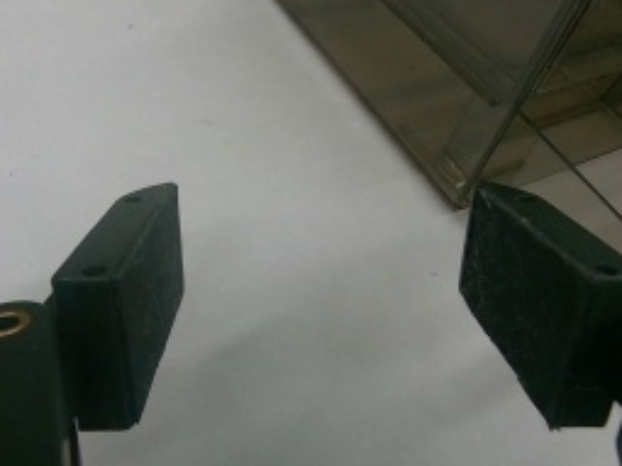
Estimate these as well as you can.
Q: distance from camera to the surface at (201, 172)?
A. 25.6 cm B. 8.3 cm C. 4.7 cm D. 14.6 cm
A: D. 14.6 cm
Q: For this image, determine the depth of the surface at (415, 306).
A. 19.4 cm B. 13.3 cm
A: B. 13.3 cm
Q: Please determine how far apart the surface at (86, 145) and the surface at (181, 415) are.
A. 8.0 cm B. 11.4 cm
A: A. 8.0 cm
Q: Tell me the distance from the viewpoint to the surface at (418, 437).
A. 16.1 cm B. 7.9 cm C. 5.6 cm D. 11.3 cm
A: D. 11.3 cm
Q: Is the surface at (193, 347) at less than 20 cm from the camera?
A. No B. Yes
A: B. Yes
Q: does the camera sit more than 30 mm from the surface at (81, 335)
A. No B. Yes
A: B. Yes
